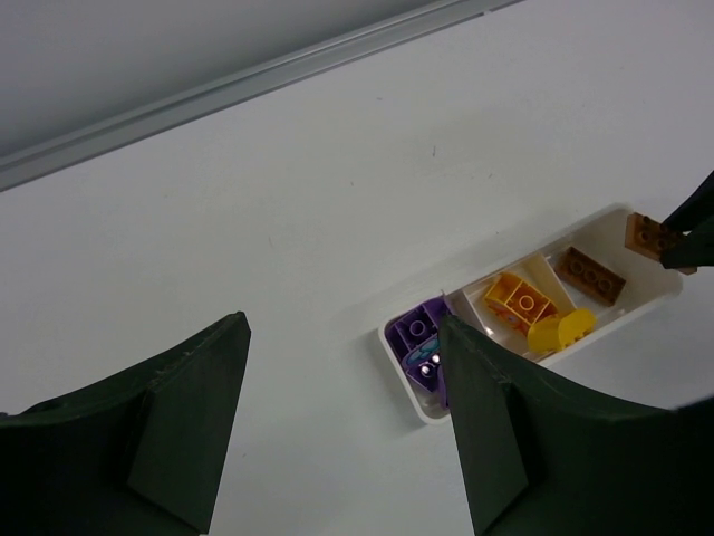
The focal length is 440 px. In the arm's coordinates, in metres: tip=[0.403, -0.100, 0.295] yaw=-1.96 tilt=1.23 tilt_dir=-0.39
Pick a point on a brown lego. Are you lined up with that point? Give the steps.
Brown lego: pixel (576, 268)
Spot straight below the gripper: (355, 392)
Offset right in the picture ≈ 0.223 m
Offset up in the picture ≈ 0.116 m
Picture right, in the arm's axes = (cos(yaw), sin(yaw)) = (cos(-1.96), sin(-1.96)) = (-0.379, -0.925)
Picture up, in the arm's axes = (-sin(yaw), cos(yaw)) = (0.925, -0.379)
Move = offset right · picture right + offset up · picture up = 0.223 · (-0.379, -0.925) + 0.116 · (0.925, -0.379) = (0.023, -0.250) m
Target = tip + move = (0.403, -0.100) + (0.023, -0.250) = (0.426, -0.350) m
Distance to move = √(0.023² + (-0.250)²) = 0.251 m
Lined up (within 0.02 m)? 0.251 ≥ 0.02, so no
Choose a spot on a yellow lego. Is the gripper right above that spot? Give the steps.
Yellow lego: pixel (551, 334)
Spot straight below the gripper: (355, 392)
Offset right in the picture ≈ 0.163 m
Offset up in the picture ≈ 0.039 m
Picture right, in the arm's axes = (cos(yaw), sin(yaw)) = (cos(-1.96), sin(-1.96)) = (-0.379, -0.925)
Picture up, in the arm's axes = (-sin(yaw), cos(yaw)) = (0.925, -0.379)
Move = offset right · picture right + offset up · picture up = 0.163 · (-0.379, -0.925) + 0.039 · (0.925, -0.379) = (-0.026, -0.166) m
Target = tip + move = (0.403, -0.100) + (-0.026, -0.166) = (0.377, -0.266) m
Distance to move = √((-0.026)² + (-0.166)²) = 0.168 m
Lined up (within 0.02 m)? 0.168 ≥ 0.02, so no
